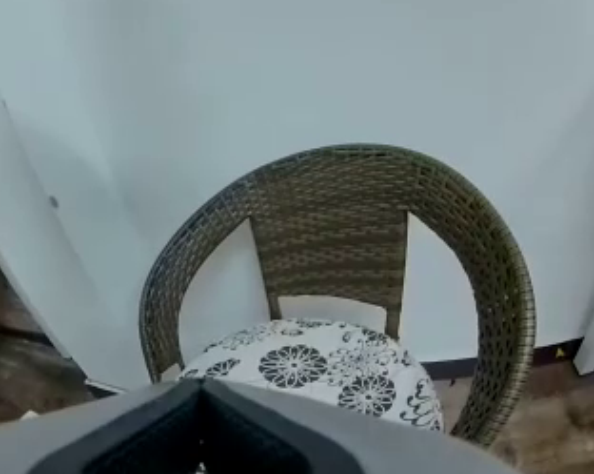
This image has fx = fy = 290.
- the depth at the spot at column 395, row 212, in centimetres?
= 44.4
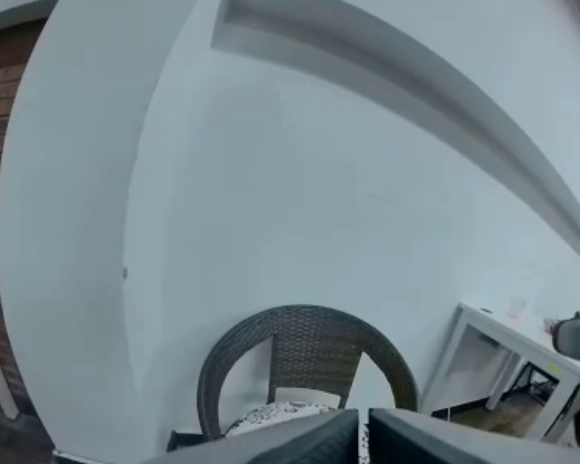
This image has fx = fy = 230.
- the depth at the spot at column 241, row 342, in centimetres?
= 58.9
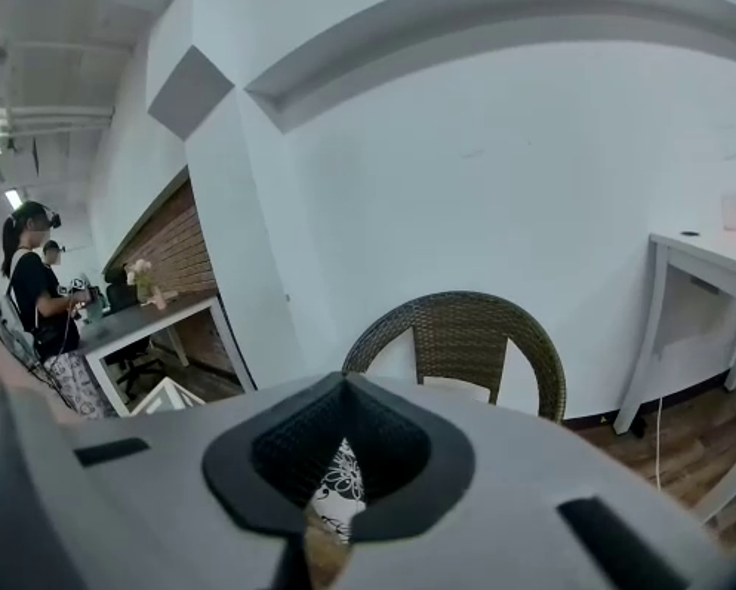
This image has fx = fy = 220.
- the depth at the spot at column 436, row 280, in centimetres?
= 68.5
